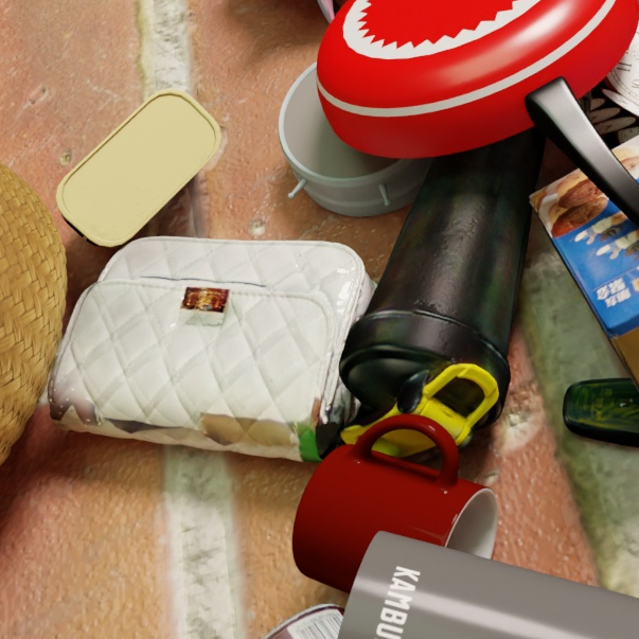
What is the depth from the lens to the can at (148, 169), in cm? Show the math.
Edge pixels: (74, 230), (202, 106)
True size across the view ≈ 12.6 cm
Size in pixels = √((202 − 74)² + (230 − 106)²) = 178 px
Focal length ≈ 970 px
Distance from the camera = focal length × true size ÷ size in pixels = 970 × 12.6 ÷ 178 = 68.7 cm
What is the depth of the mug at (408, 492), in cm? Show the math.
Edge pixels: (297, 506), (497, 505)
True size across the view ≈ 10.3 cm
Size in pixels = √((497 − 297)² + (506 − 505)²) = 200 px
Distance from the camera = focal length × true size ÷ size in pixels = 970 × 10.3 ÷ 200 = 50.0 cm
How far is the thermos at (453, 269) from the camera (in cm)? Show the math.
Edge pixels: (507, 139), (463, 444)
True size across the view ≈ 18.3 cm
Size in pixels = √((507 − 463)² + (444 − 139)²) = 308 px
Distance from the camera = focal length × true size ÷ size in pixels = 970 × 18.3 ÷ 308 = 57.6 cm
